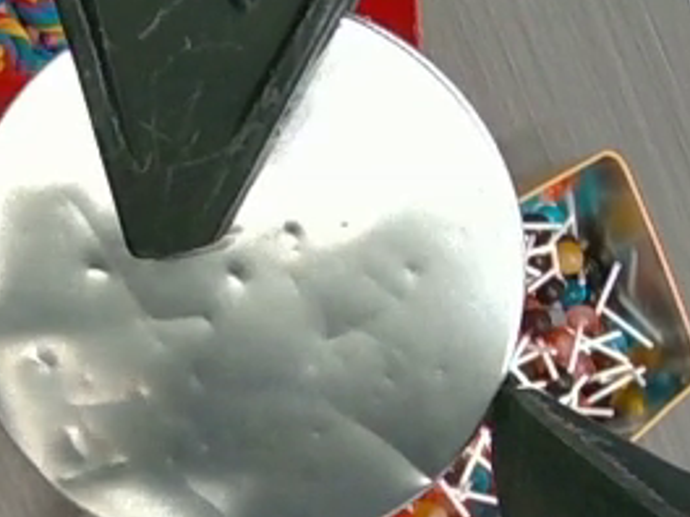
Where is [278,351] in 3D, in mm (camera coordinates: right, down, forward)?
(-10, 13, 145)

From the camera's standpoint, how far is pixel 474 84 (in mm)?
491

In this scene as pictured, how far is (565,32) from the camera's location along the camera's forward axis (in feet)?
1.747

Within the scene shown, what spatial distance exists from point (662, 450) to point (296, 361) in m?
0.427

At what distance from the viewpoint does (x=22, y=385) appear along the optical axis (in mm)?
146

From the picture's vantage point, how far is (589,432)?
125 mm

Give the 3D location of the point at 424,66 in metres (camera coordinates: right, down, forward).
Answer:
(0.011, -0.026, 0.145)

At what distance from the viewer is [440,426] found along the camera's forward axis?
14.8cm

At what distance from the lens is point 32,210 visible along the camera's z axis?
14.2 cm

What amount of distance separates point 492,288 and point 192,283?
0.042m

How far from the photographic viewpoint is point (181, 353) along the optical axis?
145 millimetres

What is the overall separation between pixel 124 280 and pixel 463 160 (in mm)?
51

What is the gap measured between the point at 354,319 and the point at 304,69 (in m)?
0.036

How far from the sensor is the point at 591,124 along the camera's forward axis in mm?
534

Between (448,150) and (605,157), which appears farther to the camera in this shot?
(605,157)

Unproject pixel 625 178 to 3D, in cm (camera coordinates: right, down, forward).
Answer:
(12.1, -3.4, 46.7)

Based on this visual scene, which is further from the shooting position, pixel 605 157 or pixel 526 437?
pixel 605 157

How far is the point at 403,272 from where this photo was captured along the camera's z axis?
14.6cm

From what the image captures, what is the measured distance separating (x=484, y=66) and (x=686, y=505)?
41.2 centimetres

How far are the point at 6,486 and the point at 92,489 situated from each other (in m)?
0.209
